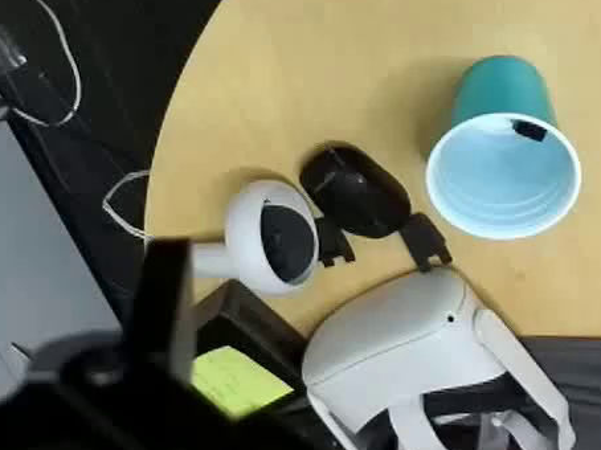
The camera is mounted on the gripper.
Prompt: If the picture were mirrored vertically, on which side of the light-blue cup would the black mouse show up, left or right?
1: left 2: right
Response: 1

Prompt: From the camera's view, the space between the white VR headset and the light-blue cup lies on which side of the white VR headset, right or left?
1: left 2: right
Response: 2

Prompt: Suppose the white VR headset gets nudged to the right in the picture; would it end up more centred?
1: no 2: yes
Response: 1

